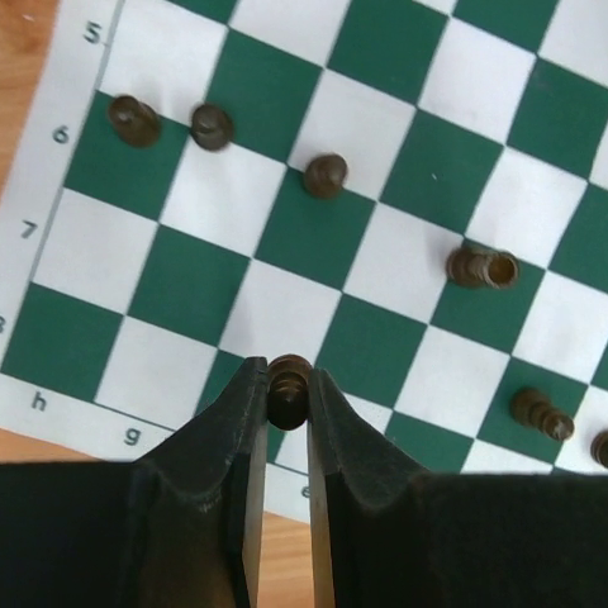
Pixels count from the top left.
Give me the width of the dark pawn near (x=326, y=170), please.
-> 0.015 meters
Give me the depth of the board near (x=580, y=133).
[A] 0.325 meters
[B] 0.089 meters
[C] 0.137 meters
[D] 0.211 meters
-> D
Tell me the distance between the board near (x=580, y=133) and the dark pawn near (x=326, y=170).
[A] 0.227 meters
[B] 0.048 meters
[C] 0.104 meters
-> C
